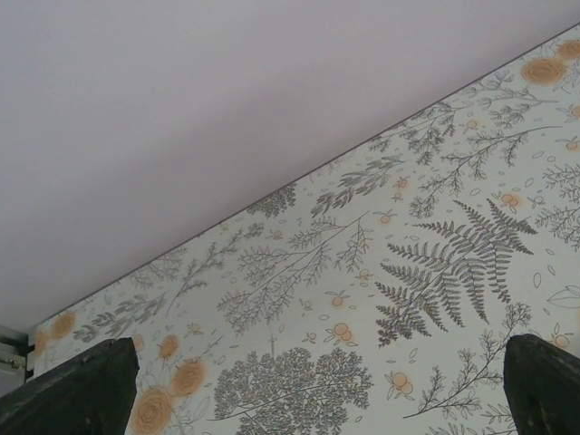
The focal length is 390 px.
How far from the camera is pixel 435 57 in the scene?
15.40 inches

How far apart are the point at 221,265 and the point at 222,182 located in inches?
3.39

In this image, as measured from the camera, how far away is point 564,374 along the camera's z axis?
69 millimetres

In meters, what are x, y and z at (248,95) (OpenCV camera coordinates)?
(-0.037, -0.111, 0.360)

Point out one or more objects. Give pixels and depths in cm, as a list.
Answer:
- floral cloth (432,246): 33.0 cm

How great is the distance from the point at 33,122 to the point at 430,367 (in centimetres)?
35.7

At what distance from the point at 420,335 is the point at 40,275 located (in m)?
0.378

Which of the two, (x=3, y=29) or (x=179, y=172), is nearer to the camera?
(x=3, y=29)

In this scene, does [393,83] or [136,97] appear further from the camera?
[393,83]

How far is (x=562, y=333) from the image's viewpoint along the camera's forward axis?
0.262 m

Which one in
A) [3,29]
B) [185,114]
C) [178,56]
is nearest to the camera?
[3,29]

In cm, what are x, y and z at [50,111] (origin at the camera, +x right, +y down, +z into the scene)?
(-18.8, -8.3, 31.5)

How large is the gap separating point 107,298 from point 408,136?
362mm

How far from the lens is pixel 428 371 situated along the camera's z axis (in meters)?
0.280

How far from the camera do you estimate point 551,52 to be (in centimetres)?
39.5

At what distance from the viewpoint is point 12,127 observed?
31.3 cm

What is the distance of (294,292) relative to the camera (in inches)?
13.90

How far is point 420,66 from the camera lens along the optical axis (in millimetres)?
392
